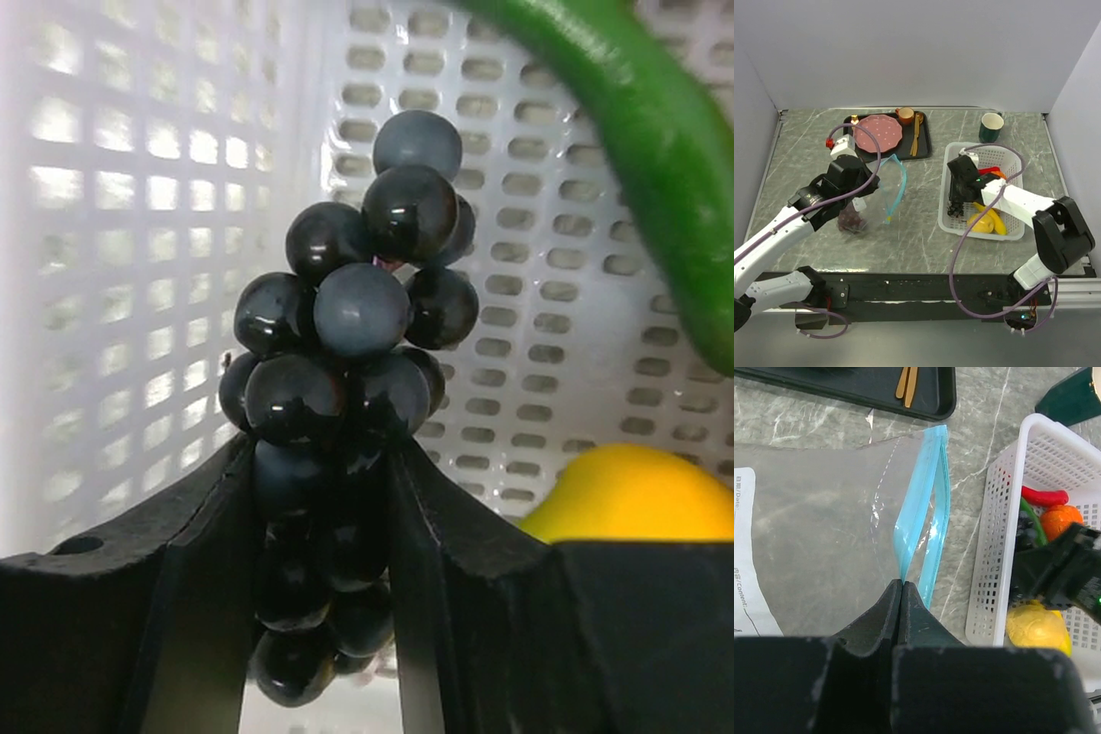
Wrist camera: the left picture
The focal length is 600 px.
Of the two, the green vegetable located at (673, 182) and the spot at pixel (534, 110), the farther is the spot at pixel (534, 110).
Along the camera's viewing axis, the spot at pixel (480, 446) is 7.6 inches out.
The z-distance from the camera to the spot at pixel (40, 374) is 3.7 inches.
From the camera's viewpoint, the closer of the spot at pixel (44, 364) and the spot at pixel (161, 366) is the spot at pixel (44, 364).
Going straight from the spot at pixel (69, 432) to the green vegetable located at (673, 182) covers 5.5 inches.
